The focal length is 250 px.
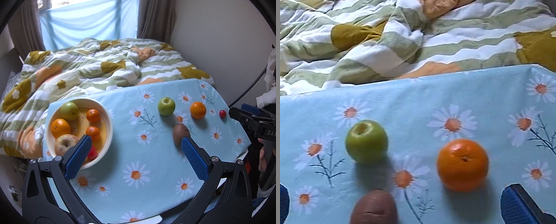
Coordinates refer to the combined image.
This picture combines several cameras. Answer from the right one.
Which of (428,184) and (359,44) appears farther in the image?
(359,44)

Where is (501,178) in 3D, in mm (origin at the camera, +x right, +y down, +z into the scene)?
(100, 77, 283)

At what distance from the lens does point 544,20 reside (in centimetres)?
67.7

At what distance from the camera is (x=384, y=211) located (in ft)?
0.790

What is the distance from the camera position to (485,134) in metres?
0.321

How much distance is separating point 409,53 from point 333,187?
47.2cm

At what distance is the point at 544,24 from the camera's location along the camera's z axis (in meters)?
0.663

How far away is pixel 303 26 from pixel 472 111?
0.753m

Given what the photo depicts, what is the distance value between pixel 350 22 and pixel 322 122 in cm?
61.8

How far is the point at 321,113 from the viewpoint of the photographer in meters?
0.368

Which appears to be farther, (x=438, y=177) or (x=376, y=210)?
(x=438, y=177)

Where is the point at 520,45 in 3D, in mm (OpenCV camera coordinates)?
(270, -173, 608)

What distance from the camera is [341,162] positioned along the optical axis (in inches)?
12.38

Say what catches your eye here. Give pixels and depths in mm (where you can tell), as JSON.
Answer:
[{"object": "green apple", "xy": [366, 142], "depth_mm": 278}, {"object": "striped flowered quilt", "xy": [376, 31]}, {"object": "brown kiwi", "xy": [373, 218], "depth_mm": 234}]

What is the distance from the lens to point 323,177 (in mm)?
303

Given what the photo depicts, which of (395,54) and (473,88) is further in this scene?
(395,54)

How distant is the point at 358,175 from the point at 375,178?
0.023m

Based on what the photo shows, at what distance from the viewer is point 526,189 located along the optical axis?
0.887ft
